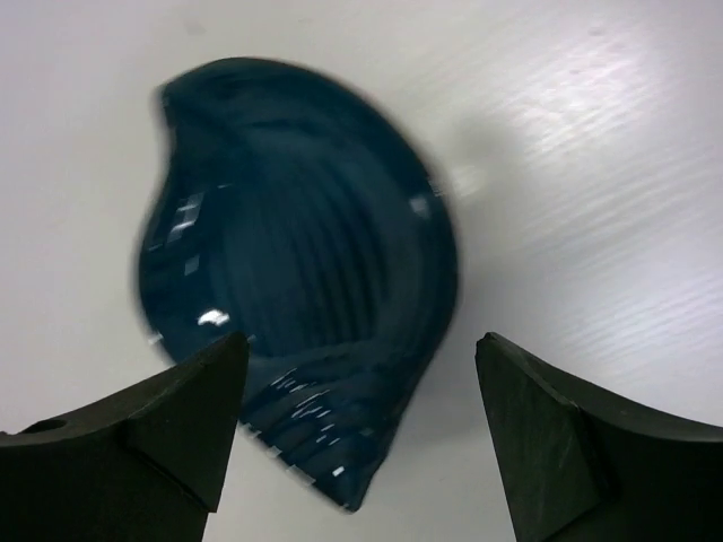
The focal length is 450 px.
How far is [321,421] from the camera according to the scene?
0.21 meters

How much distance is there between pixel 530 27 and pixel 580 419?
0.526ft

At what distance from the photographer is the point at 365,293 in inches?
7.67

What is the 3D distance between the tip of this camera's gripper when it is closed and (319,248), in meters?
0.06

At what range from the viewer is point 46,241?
0.27 meters

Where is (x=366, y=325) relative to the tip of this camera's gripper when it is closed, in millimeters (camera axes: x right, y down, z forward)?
(1, 0, 50)

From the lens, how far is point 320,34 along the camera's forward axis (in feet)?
0.65

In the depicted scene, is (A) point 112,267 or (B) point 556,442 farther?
(A) point 112,267

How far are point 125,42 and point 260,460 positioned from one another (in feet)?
0.79

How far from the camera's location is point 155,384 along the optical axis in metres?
0.10

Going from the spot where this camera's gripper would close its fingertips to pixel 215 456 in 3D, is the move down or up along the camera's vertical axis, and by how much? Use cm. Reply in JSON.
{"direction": "down", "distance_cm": 2.6}

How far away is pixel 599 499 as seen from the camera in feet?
0.24

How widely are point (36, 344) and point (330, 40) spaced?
0.27 meters

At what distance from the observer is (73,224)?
0.26 metres

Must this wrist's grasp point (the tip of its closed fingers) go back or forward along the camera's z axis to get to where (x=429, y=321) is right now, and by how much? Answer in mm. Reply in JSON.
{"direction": "forward", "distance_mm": 48}

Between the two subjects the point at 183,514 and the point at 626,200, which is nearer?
the point at 183,514

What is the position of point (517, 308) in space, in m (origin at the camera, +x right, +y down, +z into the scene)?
(0.068, 0.015, 0.204)

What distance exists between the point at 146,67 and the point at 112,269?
0.12 meters

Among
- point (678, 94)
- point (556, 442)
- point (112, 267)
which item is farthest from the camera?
point (112, 267)

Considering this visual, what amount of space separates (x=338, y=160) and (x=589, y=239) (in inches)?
4.39

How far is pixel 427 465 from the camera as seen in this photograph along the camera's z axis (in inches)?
9.30

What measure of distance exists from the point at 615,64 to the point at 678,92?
2.6 cm

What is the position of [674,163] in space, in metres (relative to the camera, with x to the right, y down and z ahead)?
(0.121, -0.045, 0.174)

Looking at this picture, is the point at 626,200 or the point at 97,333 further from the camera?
the point at 97,333

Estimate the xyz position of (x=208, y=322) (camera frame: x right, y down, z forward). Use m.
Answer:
(-0.079, 0.022, 0.216)

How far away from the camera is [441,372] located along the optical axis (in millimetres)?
221

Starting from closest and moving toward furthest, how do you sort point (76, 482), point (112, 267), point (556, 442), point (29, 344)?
point (76, 482) < point (556, 442) < point (112, 267) < point (29, 344)
